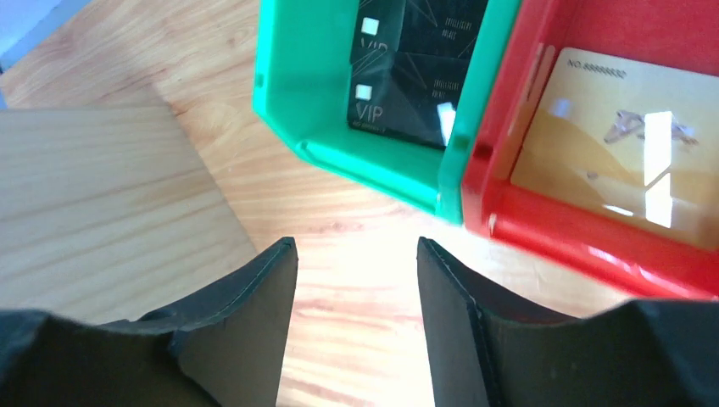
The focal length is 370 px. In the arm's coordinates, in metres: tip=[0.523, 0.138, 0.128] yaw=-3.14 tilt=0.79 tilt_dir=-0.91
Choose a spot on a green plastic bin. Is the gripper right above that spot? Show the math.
Green plastic bin: at (298, 85)
Spot straight below the gripper: (413, 203)
Gap right in the image ~ -0.065 m
Gap up in the image ~ 0.065 m
Image right, in the arm's axes = (cos(yaw), sin(yaw)) = (cos(-3.14), sin(-3.14)) = (-1.000, -0.002)
Image up, in the arm's axes = (-sin(yaw), cos(yaw)) = (0.002, -1.000)
Move = gap right * image right + gap up * image up = -0.065 * (-1.000, -0.002) + 0.065 * (0.002, -1.000) = (0.065, -0.065) m
Target = tip + move = (0.523, 0.138) + (0.065, -0.065) = (0.588, 0.073) m
Length of the move = sqrt(0.065**2 + (-0.065)**2) = 0.092 m
Lined up (within 0.02 m)? 0.092 >= 0.02, so no
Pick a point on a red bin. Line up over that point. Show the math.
Red bin: at (593, 246)
Spot straight below the gripper: (413, 203)
Gap right in the image ~ 0.089 m
Gap up in the image ~ -0.007 m
Image right, in the arm's axes = (cos(yaw), sin(yaw)) = (cos(-3.14), sin(-3.14)) = (-1.000, -0.002)
Image up, in the arm's axes = (-sin(yaw), cos(yaw)) = (0.002, -1.000)
Move = gap right * image right + gap up * image up = 0.089 * (-1.000, -0.002) + (-0.007) * (0.002, -1.000) = (-0.089, 0.007) m
Target = tip + move = (0.523, 0.138) + (-0.089, 0.007) = (0.434, 0.145) m
Length of the move = sqrt((-0.089)**2 + 0.007**2) = 0.089 m
Lined up to begin with (within 0.02 m)? 0.089 >= 0.02, so no
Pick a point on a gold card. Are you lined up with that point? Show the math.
Gold card: at (628, 127)
Spot straight below the gripper: (413, 203)
Gap right in the image ~ 0.096 m
Gap up in the image ~ 0.044 m
Image right, in the arm's axes = (cos(yaw), sin(yaw)) = (cos(-3.14), sin(-3.14)) = (-1.000, -0.002)
Image up, in the arm's axes = (-sin(yaw), cos(yaw)) = (0.002, -1.000)
Move = gap right * image right + gap up * image up = 0.096 * (-1.000, -0.002) + 0.044 * (0.002, -1.000) = (-0.096, -0.044) m
Target = tip + move = (0.523, 0.138) + (-0.096, -0.044) = (0.427, 0.094) m
Length of the move = sqrt((-0.096)**2 + (-0.044)**2) = 0.106 m
Lined up (within 0.02 m)? 0.106 >= 0.02, so no
